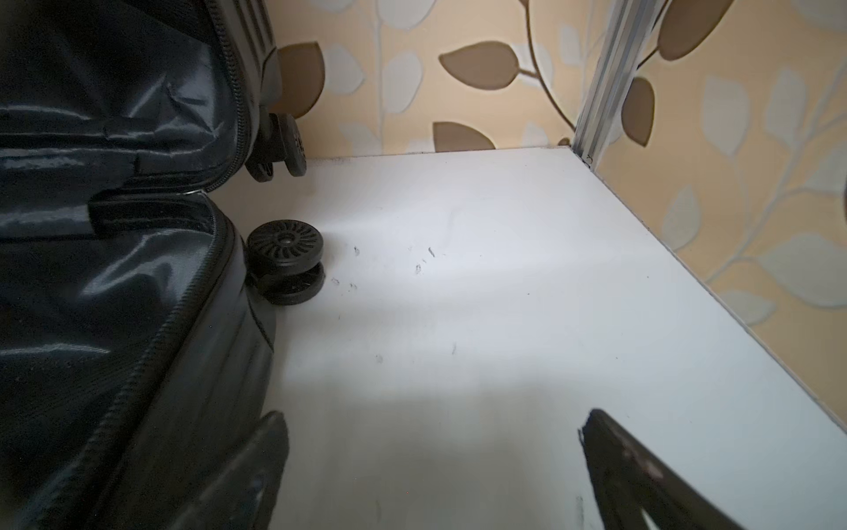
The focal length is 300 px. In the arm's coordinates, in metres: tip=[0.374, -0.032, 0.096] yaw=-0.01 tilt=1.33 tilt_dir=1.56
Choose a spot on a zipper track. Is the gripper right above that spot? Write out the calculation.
Zipper track: pixel (125, 413)
Where the gripper would land: (436, 509)
Offset right in the picture ≈ -0.092 m
Offset up in the picture ≈ -0.001 m
Picture right, in the arm's axes = (cos(yaw), sin(yaw)) = (cos(-0.01), sin(-0.01)) = (1.000, -0.010)
Picture up, in the arm's axes = (-sin(yaw), cos(yaw)) = (0.010, 1.000)
Move = offset right · picture right + offset up · picture up = -0.092 · (1.000, -0.010) + (-0.001) · (0.010, 1.000) = (-0.092, 0.000) m
New position = tip + move = (0.374, -0.032) + (-0.092, 0.000) = (0.282, -0.032) m
Length of the move = √((-0.092)² + 0.000²) = 0.092 m
Lined up (within 0.02 m)? 0.092 ≥ 0.02, so no
